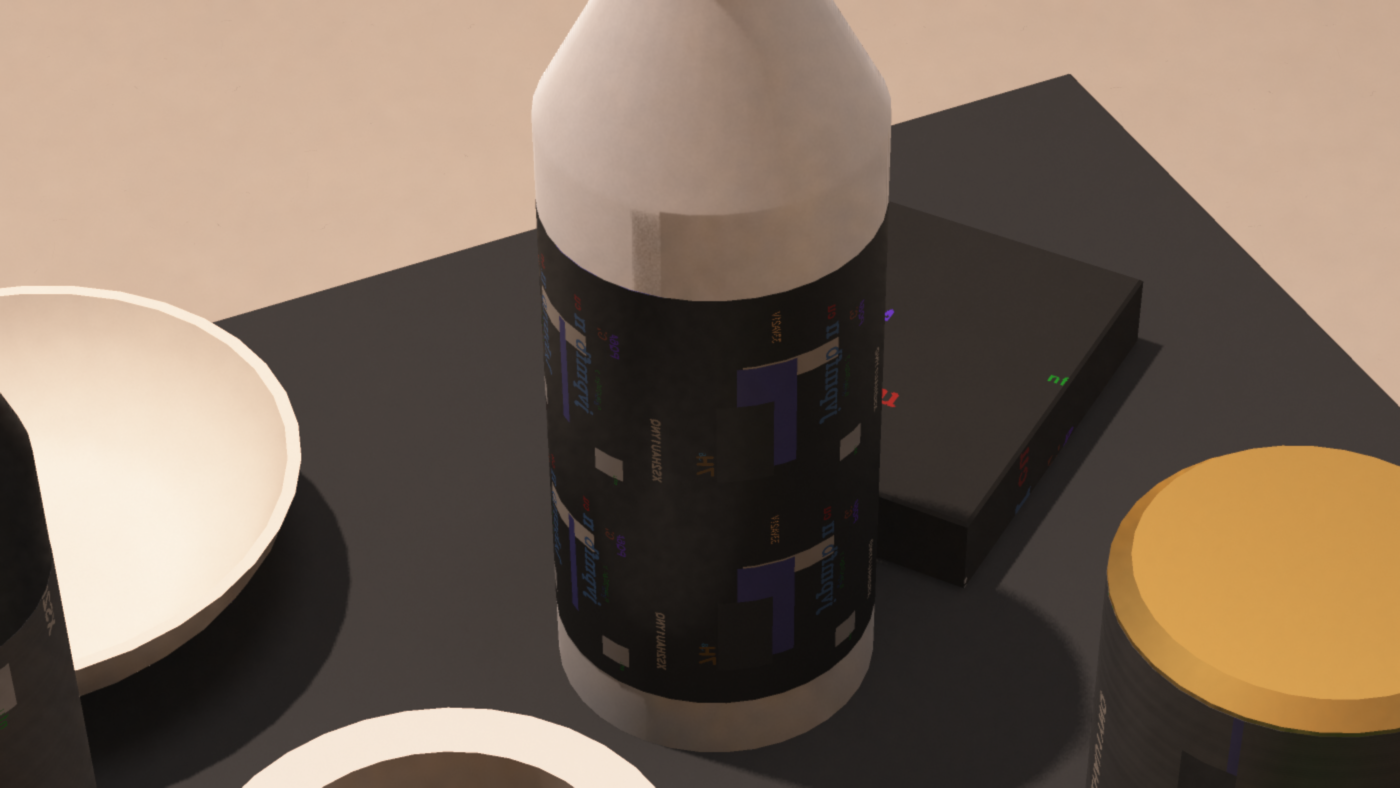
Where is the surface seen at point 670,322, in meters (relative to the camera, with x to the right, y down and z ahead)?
(-0.006, -0.014, 0.625)

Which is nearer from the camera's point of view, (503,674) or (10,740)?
(10,740)

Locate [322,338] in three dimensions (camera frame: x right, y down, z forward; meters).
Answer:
(-0.093, -0.014, 0.808)

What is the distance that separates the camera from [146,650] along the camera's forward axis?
681 mm

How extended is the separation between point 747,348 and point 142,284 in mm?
1315

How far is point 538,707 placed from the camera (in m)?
0.711

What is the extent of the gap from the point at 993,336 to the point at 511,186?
47.78 inches

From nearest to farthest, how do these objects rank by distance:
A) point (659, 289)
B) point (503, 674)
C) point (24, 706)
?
point (24, 706) → point (659, 289) → point (503, 674)

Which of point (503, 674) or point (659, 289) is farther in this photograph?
point (503, 674)

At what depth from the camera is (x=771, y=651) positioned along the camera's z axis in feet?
2.241

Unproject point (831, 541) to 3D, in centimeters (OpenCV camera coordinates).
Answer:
(2.7, 3.0, 67.3)

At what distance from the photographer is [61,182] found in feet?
6.485

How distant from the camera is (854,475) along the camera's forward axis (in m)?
0.669

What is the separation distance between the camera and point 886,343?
77.3cm

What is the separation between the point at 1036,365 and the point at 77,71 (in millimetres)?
1397

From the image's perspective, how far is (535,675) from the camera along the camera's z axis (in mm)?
718

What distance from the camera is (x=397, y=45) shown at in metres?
2.085

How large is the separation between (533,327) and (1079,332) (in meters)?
0.136

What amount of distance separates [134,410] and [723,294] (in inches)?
7.98

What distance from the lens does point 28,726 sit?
579 millimetres

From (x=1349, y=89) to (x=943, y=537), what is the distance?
1.372 metres

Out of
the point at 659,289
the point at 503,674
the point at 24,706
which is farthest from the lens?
the point at 503,674

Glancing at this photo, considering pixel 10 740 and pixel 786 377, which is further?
pixel 786 377
